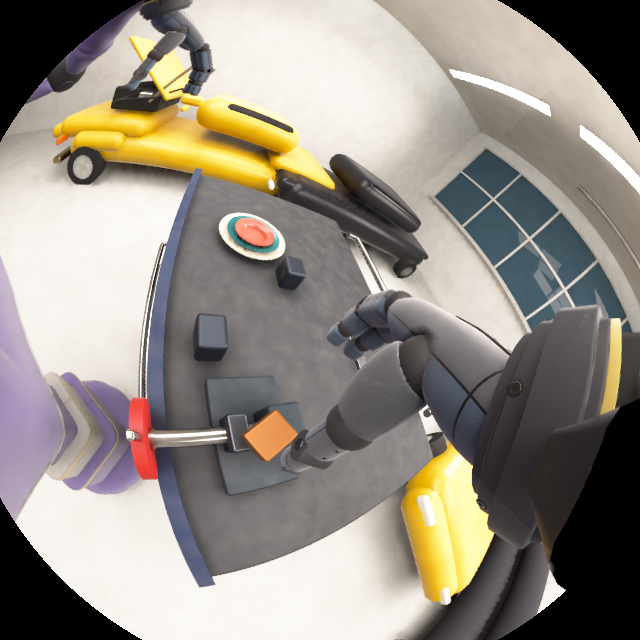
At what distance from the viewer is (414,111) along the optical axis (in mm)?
3025

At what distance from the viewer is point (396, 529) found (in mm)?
1204

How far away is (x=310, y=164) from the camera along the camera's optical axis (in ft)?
7.915

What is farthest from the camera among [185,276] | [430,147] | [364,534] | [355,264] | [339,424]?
[430,147]

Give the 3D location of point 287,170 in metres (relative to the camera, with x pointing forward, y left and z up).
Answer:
(2.075, 0.366, 1.685)

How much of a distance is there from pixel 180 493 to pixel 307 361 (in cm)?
33.8

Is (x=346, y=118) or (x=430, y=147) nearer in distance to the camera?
(x=346, y=118)

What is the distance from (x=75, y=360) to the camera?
678 millimetres

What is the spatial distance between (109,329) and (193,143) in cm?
196.7

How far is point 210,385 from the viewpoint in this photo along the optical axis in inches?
11.33

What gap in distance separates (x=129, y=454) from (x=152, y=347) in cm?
86.1

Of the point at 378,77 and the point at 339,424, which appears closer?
the point at 339,424

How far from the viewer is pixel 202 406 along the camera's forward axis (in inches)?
11.10

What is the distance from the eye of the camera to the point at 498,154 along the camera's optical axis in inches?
121.19

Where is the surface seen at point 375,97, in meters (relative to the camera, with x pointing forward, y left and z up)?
(2.736, -1.126, 4.515)

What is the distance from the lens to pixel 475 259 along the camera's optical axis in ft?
13.068

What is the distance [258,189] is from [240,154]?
0.491 m

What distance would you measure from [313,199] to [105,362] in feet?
7.732

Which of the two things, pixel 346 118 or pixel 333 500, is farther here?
pixel 346 118

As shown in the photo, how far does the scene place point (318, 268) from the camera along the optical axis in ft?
2.127

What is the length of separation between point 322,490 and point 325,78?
513.2 cm

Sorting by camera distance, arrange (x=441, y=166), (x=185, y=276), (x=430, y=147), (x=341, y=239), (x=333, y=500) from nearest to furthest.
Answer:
(x=333, y=500)
(x=185, y=276)
(x=341, y=239)
(x=430, y=147)
(x=441, y=166)

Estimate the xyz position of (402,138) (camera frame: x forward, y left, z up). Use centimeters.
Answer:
(369.3, -194.0, 426.8)
